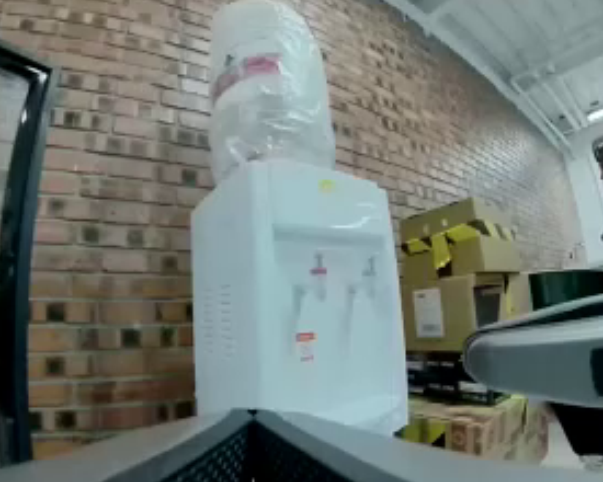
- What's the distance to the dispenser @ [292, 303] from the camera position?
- 48.5cm
